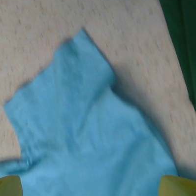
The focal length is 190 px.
<question>What is the distance between the camera and the blue t-shirt at 91,155 (cm)? No need to be exact.</question>
<answer>24</answer>
